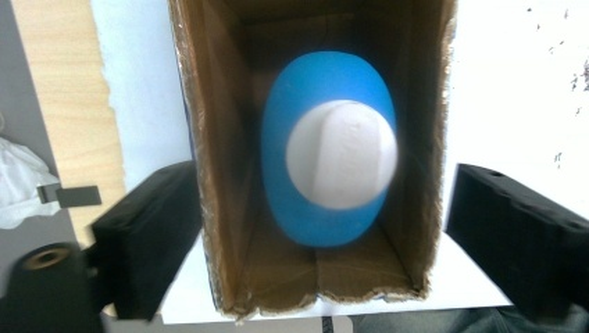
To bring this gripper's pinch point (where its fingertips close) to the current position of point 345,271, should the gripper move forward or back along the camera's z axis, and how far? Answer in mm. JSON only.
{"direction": "forward", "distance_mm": 32}

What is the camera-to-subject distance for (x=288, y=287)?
14.3cm

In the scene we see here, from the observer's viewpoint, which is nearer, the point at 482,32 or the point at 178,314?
the point at 482,32

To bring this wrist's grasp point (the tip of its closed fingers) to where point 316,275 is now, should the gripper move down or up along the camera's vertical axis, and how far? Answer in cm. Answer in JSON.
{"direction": "down", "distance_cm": 4.5}

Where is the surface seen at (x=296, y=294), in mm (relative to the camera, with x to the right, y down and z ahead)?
(1, 59, 138)

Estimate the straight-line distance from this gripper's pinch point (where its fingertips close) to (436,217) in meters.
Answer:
0.042

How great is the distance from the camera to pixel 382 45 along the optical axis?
6.86 inches

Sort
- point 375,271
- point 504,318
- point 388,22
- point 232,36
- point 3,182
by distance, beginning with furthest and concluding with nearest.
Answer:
point 3,182 → point 504,318 → point 232,36 → point 388,22 → point 375,271

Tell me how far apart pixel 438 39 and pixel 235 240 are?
0.124 metres

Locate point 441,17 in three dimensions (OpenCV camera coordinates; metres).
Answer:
(0.052, -0.054, 0.107)

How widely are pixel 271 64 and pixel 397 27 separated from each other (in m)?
0.136

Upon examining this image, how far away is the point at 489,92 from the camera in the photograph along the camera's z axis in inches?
10.56

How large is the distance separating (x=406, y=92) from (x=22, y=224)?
4.565 feet

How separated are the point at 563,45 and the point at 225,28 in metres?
0.286

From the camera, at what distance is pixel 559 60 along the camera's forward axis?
0.262m

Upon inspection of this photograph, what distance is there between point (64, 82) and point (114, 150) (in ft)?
0.253

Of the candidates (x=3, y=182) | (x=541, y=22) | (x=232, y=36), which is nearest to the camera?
(x=232, y=36)

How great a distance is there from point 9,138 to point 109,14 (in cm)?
109.0

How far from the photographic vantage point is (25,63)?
0.952m

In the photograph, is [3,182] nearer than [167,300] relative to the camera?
No

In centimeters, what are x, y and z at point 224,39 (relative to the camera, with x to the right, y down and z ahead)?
(-3.9, -7.1, 16.7)

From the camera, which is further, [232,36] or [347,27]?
[347,27]

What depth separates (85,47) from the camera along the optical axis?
0.909ft

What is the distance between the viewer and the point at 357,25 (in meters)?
0.238

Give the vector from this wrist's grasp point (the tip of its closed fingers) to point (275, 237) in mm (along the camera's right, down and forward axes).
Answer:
(-21, 34, 64)

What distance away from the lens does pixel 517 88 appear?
0.267 meters

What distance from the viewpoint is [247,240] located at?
0.173m
